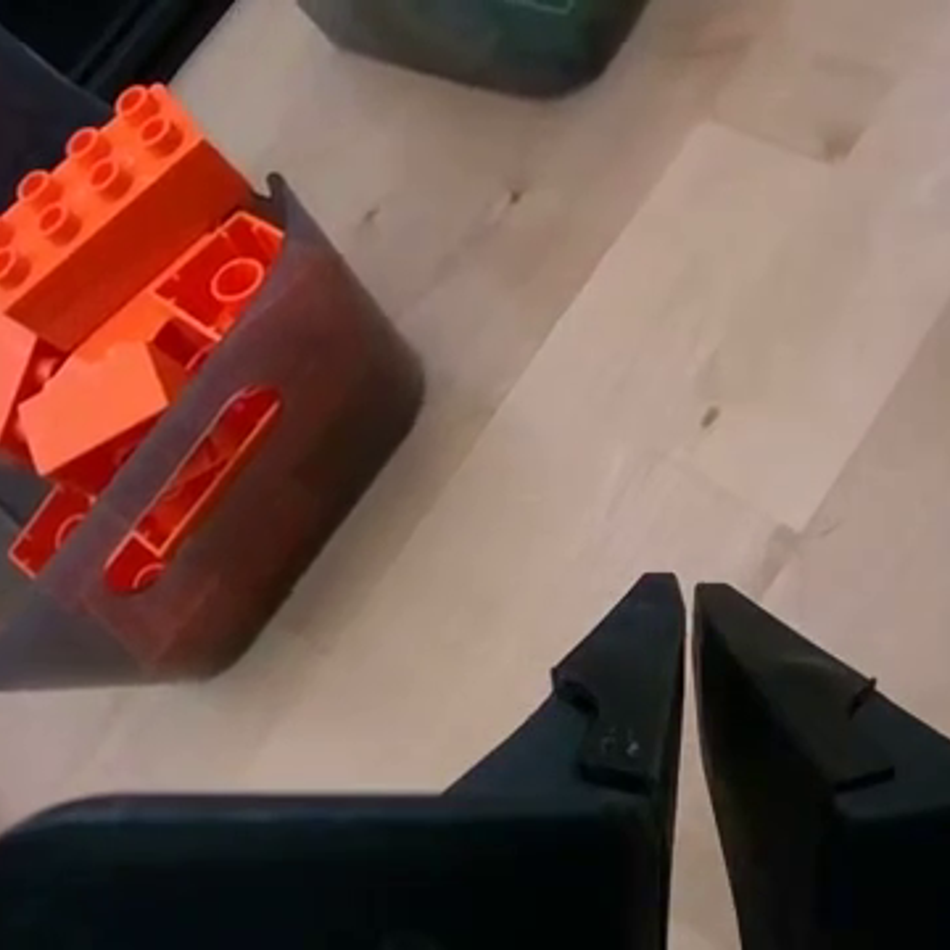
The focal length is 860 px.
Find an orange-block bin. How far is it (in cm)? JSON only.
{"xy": [104, 220], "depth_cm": 20.2}
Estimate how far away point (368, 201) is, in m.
0.288
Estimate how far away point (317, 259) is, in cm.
19.6
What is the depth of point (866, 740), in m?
0.065
